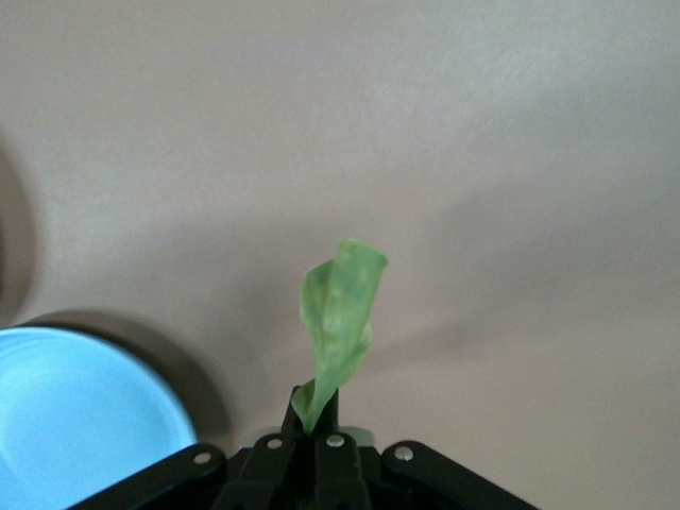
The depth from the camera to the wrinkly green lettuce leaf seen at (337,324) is 13.7 cm.
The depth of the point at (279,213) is 26.2 cm.
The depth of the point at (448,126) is 25.0 cm.
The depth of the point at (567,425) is 29.3 cm.
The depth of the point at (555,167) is 25.4 cm.
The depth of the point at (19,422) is 29.0 cm.
